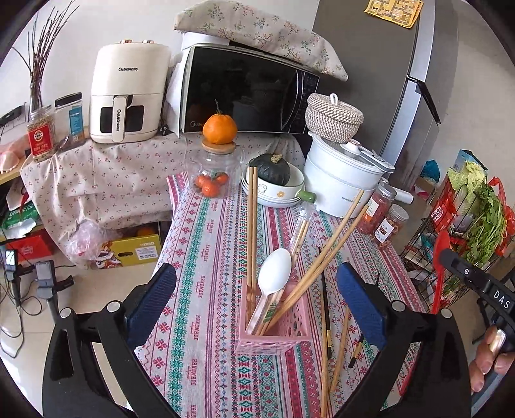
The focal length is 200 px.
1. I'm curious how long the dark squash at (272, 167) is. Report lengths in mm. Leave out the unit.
105
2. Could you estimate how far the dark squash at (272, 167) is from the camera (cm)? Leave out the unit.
46
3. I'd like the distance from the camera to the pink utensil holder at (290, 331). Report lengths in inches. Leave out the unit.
9
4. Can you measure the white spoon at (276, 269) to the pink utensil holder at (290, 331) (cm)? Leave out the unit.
10
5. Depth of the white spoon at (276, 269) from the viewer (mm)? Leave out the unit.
208
